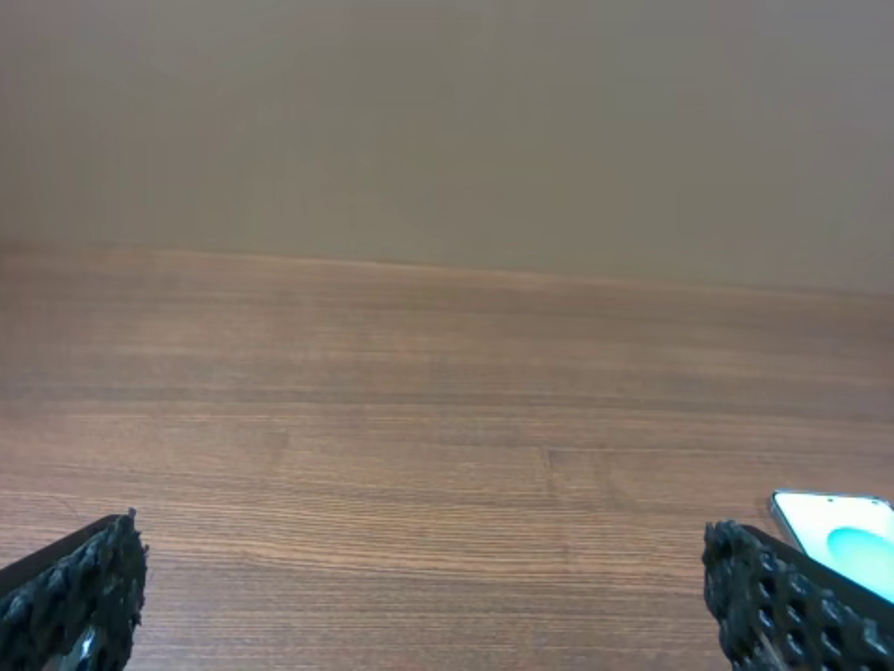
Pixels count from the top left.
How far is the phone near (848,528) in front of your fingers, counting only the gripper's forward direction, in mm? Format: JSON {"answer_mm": 182}
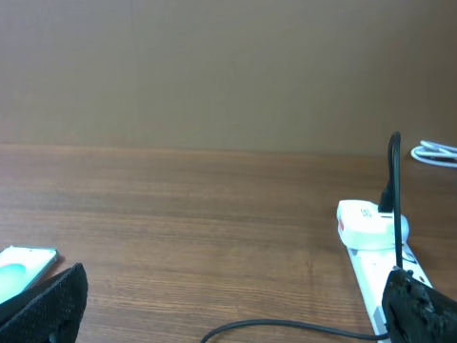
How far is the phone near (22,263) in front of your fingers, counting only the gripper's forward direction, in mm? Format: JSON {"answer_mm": 191}
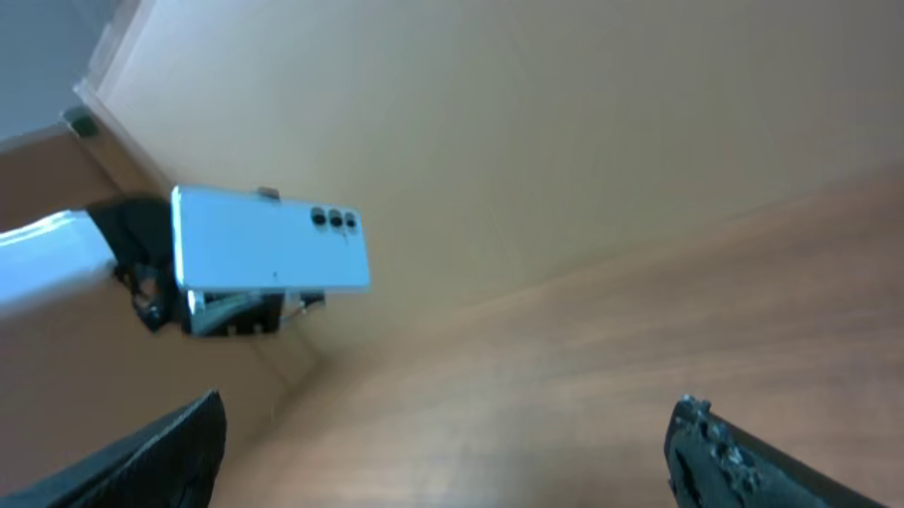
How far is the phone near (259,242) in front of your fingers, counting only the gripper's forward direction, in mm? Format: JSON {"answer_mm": 217}
